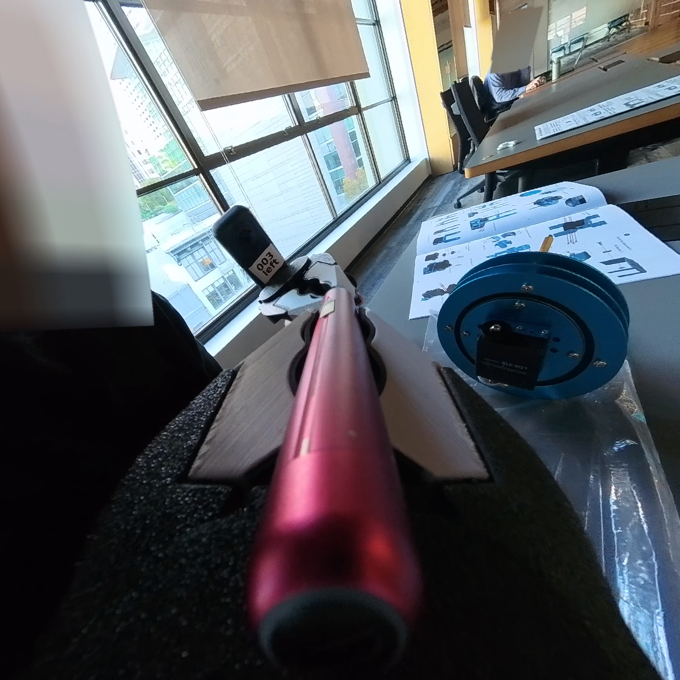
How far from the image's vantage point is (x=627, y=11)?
3.914m

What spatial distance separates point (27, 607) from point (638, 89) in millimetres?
1699

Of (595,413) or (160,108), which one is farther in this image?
(160,108)

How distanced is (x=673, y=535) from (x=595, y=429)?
2.63 inches

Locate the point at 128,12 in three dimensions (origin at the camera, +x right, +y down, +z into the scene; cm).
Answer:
(-110.6, -171.0, 148.8)

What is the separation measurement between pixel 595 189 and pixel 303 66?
8.711 feet

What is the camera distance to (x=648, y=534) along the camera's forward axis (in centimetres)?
15.5

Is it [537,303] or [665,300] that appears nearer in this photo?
[537,303]

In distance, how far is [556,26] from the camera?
13.610 feet

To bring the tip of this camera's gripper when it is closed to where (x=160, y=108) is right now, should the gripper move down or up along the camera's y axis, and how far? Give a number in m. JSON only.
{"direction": "up", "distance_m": 1.305}

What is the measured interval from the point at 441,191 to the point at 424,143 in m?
1.051

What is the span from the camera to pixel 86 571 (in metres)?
0.049

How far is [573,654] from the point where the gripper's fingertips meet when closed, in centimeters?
13.2

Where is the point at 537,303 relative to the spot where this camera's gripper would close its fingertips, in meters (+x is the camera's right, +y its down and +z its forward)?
(0.132, -0.009, 0.036)

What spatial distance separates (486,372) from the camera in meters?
0.218

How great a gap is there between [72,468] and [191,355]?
7.21 inches

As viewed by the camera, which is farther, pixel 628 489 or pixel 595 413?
pixel 595 413

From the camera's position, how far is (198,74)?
1574mm

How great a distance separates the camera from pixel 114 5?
55.67 inches

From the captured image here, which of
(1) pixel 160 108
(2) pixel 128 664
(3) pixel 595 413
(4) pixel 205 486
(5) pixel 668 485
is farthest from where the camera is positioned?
(1) pixel 160 108

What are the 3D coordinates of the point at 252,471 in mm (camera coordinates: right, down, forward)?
(-20, 30, 64)

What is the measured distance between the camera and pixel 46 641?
0.138ft

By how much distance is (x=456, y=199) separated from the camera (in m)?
3.219

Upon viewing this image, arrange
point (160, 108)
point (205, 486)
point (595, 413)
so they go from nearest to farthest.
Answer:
point (205, 486)
point (595, 413)
point (160, 108)

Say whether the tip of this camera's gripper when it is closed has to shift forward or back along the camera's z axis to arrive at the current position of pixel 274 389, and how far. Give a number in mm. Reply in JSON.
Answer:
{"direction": "back", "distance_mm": 67}

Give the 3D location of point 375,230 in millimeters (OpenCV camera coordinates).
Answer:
(382, -1189, 3094)

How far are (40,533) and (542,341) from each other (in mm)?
394
